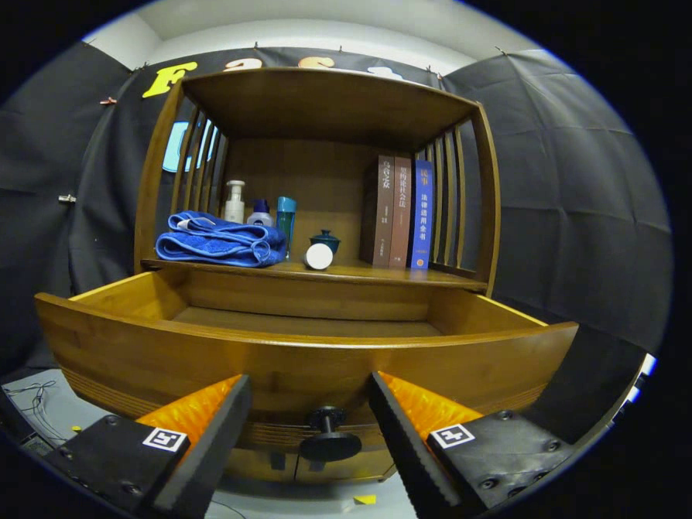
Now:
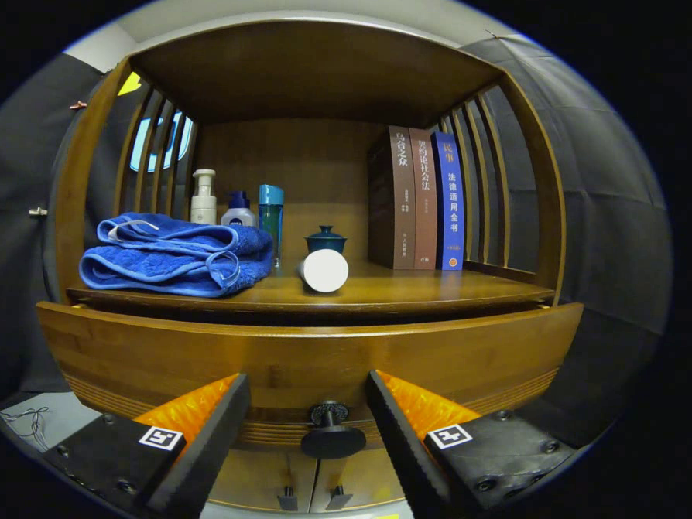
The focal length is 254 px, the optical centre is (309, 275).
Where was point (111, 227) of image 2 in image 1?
[180, 220]
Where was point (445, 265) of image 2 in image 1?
[413, 264]
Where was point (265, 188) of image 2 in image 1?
[282, 199]
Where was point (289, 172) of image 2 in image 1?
[301, 185]
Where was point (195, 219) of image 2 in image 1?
[228, 218]
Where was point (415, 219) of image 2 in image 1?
[391, 228]
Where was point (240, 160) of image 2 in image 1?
[262, 172]
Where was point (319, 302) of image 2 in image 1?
[313, 273]
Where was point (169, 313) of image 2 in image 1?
[223, 275]
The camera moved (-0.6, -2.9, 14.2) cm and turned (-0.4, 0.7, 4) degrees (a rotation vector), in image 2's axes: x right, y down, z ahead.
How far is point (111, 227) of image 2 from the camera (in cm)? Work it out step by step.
Match in image 1: (180, 220)
Lens distortion: too large to triangulate
Estimated depth ≈ 19.5 cm
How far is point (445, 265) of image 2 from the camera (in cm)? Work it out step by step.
Match in image 1: (413, 264)
Lens distortion: too large to triangulate
Estimated depth ≈ 36.7 cm
